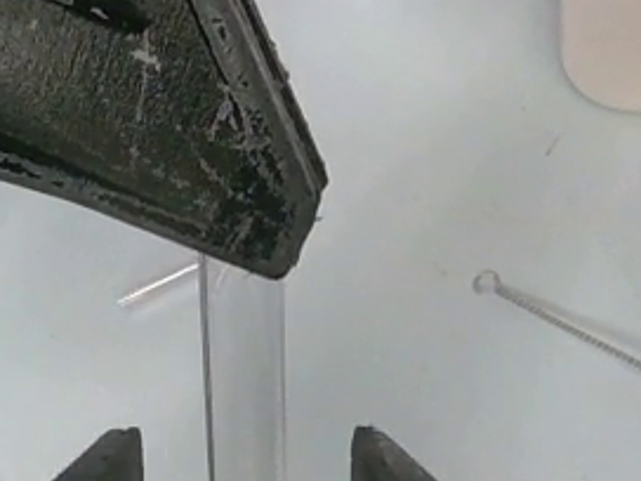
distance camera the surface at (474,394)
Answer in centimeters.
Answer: 32.5 centimeters
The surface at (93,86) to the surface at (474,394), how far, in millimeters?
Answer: 239 millimeters
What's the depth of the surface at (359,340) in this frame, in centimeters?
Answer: 34.2 centimeters
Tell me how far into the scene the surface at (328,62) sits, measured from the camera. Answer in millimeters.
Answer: 406 millimeters
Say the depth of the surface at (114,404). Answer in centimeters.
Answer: 34.7 centimeters
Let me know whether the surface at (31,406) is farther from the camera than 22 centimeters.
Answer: Yes
